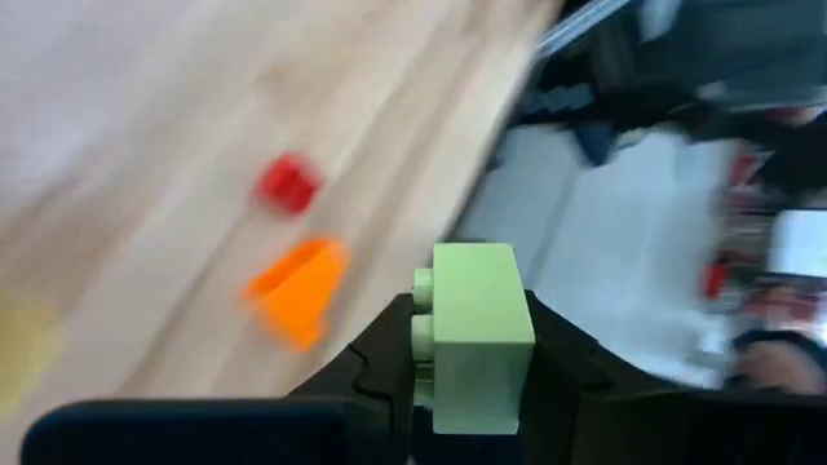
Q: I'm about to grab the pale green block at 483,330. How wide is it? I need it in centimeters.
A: approx. 1.9 centimeters
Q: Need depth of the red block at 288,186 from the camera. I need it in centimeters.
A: approx. 28.0 centimeters
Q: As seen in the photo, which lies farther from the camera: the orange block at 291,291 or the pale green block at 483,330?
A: the orange block
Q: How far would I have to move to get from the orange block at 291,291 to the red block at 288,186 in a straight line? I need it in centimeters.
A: approx. 6.9 centimeters
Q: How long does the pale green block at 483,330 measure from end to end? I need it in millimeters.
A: approx. 42 millimeters
